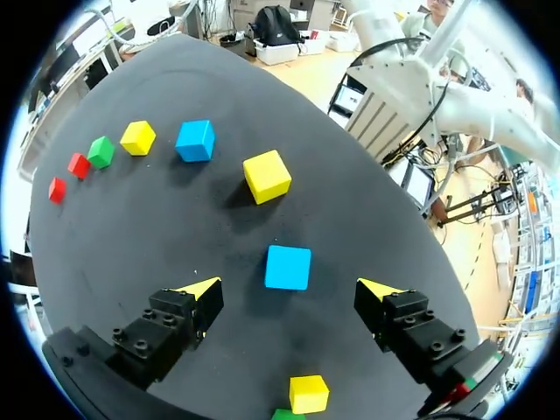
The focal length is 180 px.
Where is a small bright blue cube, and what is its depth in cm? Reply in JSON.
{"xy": [289, 262], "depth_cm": 12.5}
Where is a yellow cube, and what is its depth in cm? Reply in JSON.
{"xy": [267, 175], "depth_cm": 14.0}
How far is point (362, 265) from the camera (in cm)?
16.3
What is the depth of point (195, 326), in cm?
6.7
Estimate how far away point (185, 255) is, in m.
0.145
